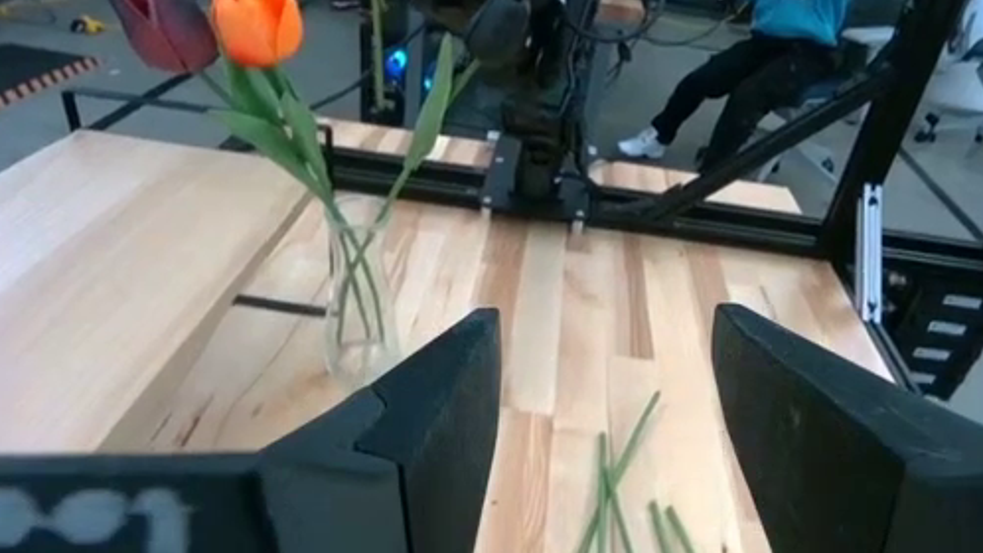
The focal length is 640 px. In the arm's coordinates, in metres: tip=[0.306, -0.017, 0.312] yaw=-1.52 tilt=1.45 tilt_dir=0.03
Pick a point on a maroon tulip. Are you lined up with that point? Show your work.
Maroon tulip: pixel (166, 26)
Where the gripper would land if lowered straight down: below the image
Offset right in the image: about -0.195 m
Offset up in the image: about 0.221 m
Image right, in the arm's axes = (cos(yaw), sin(yaw)) = (cos(-1.52), sin(-1.52)) = (0.051, -0.999)
Image up, in the arm's axes = (-sin(yaw), cos(yaw)) = (0.999, 0.051)
Move = offset right * image right + offset up * image up = -0.195 * (0.051, -0.999) + 0.221 * (0.999, 0.051) = (0.211, 0.206) m
New position = tip + move = (0.306, -0.017) + (0.211, 0.206) = (0.517, 0.189) m
Length of the move = sqrt(0.211^2 + 0.206^2) = 0.295 m
Lined up (within 0.02 m)? 0.295 >= 0.02, so no
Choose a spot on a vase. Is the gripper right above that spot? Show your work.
Vase: pixel (358, 307)
Where the gripper would land if lowered straight down: below the image
Offset right in the image: about -0.130 m
Offset up in the image: about 0.332 m
Image right, in the arm's axes = (cos(yaw), sin(yaw)) = (cos(-1.52), sin(-1.52)) = (0.051, -0.999)
Image up, in the arm's axes = (-sin(yaw), cos(yaw)) = (0.999, 0.051)
Move = offset right * image right + offset up * image up = -0.130 * (0.051, -0.999) + 0.332 * (0.999, 0.051) = (0.325, 0.147) m
New position = tip + move = (0.306, -0.017) + (0.325, 0.147) = (0.631, 0.130) m
Length of the move = sqrt(0.325^2 + 0.147^2) = 0.357 m
Lined up (within 0.02 m)? 0.357 >= 0.02, so no
